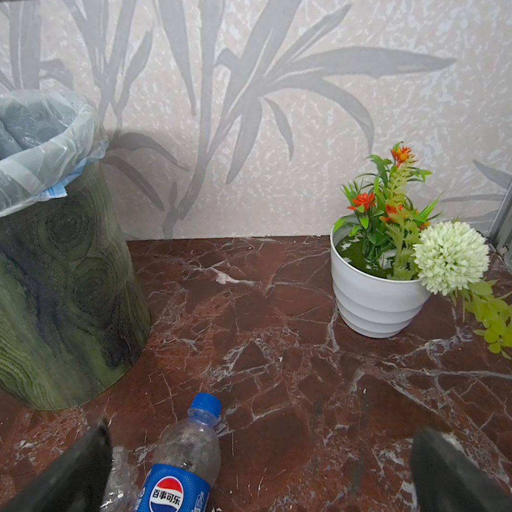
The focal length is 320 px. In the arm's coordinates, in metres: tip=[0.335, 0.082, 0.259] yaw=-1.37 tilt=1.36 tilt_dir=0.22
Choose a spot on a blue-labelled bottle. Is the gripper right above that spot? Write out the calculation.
Blue-labelled bottle: at (177, 485)
Spot straight below the gripper: below the picture
Gap right in the picture ≈ -0.082 m
Gap up in the picture ≈ 0.053 m
Picture right, in the arm's axes = (cos(yaw), sin(yaw)) = (cos(-1.37), sin(-1.37)) = (0.199, -0.980)
Picture up, in the arm's axes = (-sin(yaw), cos(yaw)) = (0.980, 0.199)
Move = gap right · picture right + gap up · picture up = -0.082 · (0.199, -0.980) + 0.053 · (0.980, 0.199) = (0.036, 0.091) m
New position = tip + move = (0.335, 0.082) + (0.036, 0.091) = (0.371, 0.173) m
Length of the move = √(0.036² + 0.091²) = 0.098 m
Lined up (within 0.02 m)? 0.098 ≥ 0.02, so no
